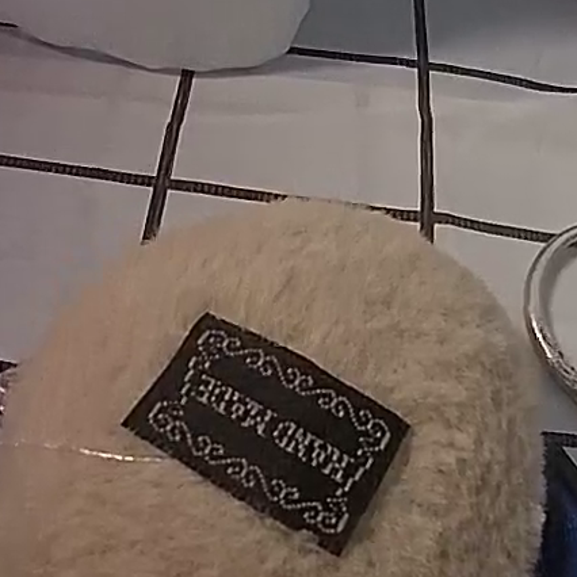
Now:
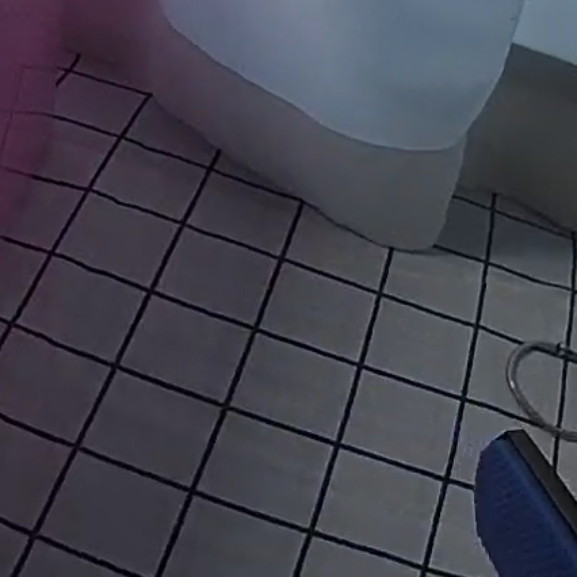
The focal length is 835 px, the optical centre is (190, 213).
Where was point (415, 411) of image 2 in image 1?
hidden
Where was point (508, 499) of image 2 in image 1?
on the gripper
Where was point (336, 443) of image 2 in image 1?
out of view
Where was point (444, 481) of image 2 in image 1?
out of view
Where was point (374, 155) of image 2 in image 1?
out of view
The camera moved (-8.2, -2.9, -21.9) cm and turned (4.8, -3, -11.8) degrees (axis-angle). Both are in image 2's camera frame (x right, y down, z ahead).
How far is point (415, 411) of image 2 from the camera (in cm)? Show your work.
In image 1: hidden, so can't triangulate
Depth by eye: about 33.0 cm
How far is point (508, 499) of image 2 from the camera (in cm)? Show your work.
In image 1: it moves with the camera, so can't triangulate
Depth by eye: about 10.1 cm
